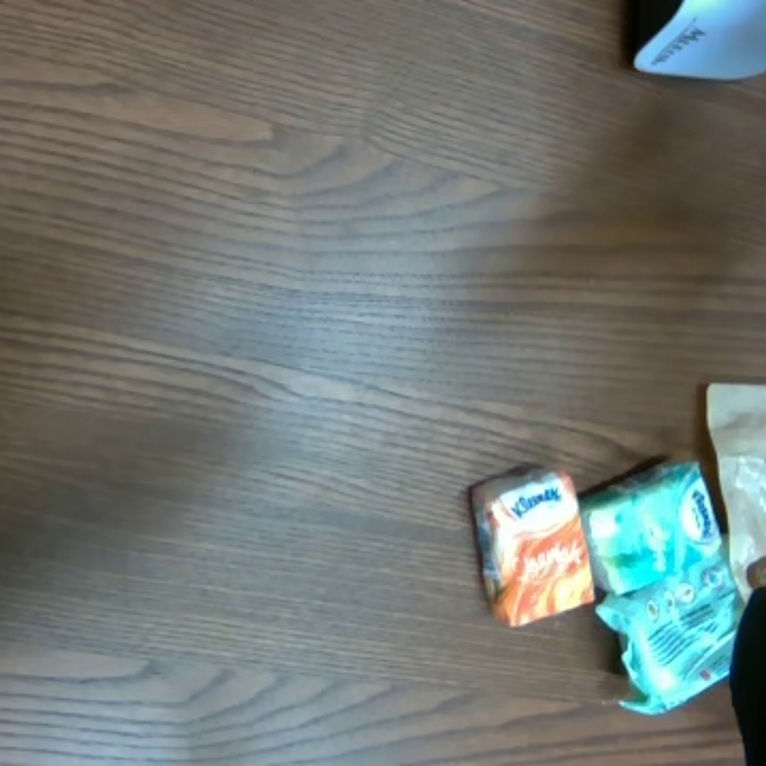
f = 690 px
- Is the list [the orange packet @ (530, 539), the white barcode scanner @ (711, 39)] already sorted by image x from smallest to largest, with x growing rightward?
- Yes.
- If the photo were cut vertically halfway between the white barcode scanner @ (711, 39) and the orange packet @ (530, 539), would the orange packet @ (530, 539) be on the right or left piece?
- Left.
